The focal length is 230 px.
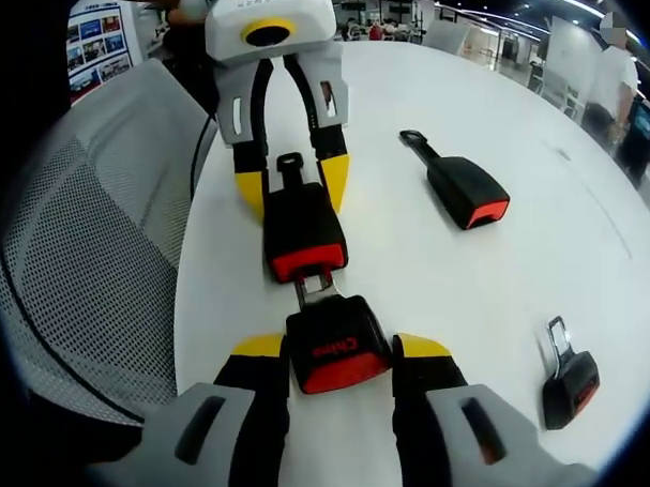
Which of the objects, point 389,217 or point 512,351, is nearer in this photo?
point 512,351

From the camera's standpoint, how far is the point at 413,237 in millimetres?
169

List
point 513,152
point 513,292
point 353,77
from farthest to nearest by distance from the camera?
point 353,77 > point 513,152 > point 513,292

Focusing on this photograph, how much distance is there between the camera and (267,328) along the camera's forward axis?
0.460ft

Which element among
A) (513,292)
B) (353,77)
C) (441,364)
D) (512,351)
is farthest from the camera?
(353,77)

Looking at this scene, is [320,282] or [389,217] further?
[389,217]

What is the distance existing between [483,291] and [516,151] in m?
0.270

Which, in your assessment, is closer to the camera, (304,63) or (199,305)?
(304,63)

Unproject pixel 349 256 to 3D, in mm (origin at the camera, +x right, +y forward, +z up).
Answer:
(18, 165, -9)

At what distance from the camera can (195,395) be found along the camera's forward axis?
0.168ft

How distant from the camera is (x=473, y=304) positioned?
5.12 inches

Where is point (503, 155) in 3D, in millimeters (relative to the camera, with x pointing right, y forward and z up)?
(249, 227, 122)

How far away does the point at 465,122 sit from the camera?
283 millimetres

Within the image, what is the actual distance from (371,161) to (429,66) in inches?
27.50

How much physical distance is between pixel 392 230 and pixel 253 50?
0.549 feet

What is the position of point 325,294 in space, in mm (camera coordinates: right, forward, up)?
(0, 137, -31)

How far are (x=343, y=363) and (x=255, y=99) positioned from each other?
17.1 centimetres

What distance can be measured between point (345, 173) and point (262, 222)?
0.083m

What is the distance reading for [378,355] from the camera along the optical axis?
0.099 metres

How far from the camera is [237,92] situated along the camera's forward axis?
121 mm

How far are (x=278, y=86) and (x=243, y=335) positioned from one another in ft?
1.859

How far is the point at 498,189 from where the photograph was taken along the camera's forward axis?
14.9cm

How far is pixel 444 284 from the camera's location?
143 mm
